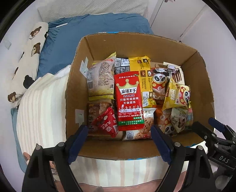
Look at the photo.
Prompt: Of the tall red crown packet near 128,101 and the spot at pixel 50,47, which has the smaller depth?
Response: the tall red crown packet near 128,101

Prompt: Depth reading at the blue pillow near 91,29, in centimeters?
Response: ~67.8 cm

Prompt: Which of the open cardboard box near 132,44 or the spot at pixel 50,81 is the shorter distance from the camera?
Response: the open cardboard box near 132,44

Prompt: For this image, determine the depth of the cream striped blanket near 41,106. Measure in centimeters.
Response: ~19.9 cm

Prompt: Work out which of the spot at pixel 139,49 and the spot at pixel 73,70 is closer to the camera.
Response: the spot at pixel 73,70

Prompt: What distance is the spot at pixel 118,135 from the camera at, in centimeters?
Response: ~20.7 cm

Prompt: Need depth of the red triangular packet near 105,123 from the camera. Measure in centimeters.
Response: ~18.5 cm

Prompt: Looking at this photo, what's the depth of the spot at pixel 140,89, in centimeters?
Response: ~19.8 cm

